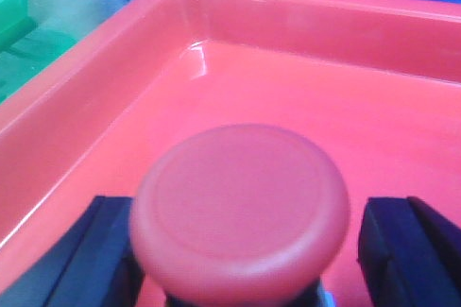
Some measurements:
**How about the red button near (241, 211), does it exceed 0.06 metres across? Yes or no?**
no

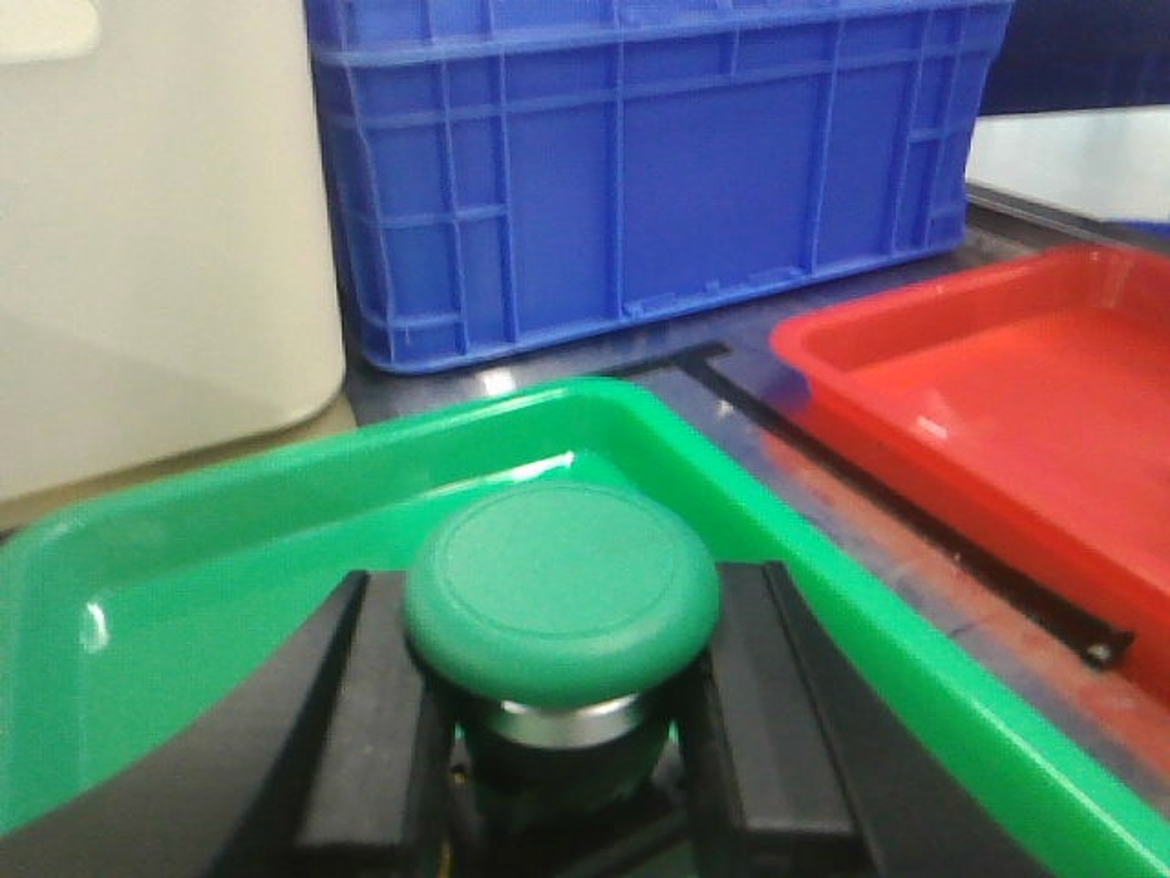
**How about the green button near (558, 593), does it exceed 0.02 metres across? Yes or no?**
yes

